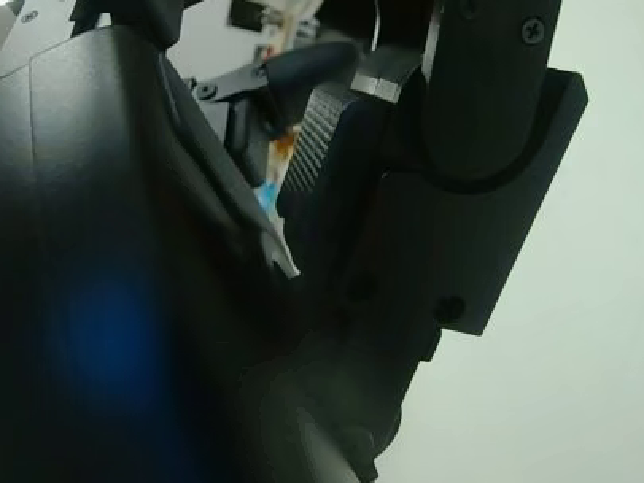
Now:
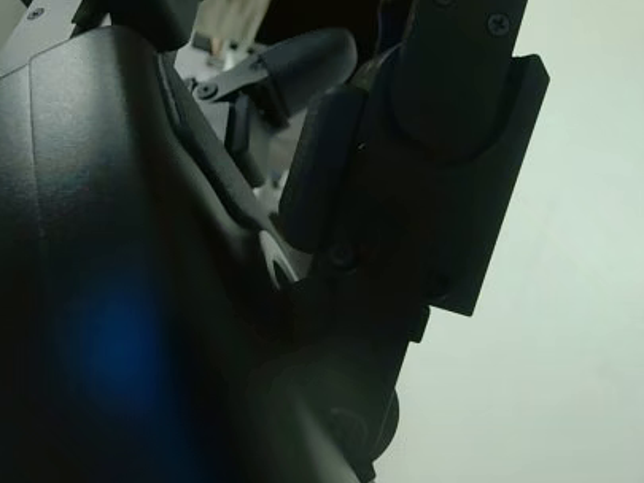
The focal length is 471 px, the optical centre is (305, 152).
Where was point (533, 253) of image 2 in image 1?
[639, 295]
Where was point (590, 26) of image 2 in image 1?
out of view
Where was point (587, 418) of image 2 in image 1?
out of view
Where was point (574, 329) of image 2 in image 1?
out of view
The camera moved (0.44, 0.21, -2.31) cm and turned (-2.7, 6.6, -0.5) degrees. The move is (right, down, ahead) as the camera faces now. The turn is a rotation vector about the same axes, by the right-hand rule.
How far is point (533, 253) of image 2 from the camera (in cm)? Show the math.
Match in image 1: (639, 295)
Lens distortion: small
With the camera's turn undone = (639, 295) rotated by (2.7, -6.6, 0.5) degrees = (559, 265)
Shift in x = 559 - 533 = 26 px
Pixels from centre = 559 - 305 = 254 px
Depth = (focal length * move right - pixels from centre * move ahead) / shift = (471 * 0.44 - 254 * (-2.31)) / 26 = (207.24 - (-586.74)) / 26 = 793.98 / 26 = 30.5 cm
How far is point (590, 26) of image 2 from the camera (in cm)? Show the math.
Match in image 1: out of view, so can't triangulate
Depth: about 29.6 cm
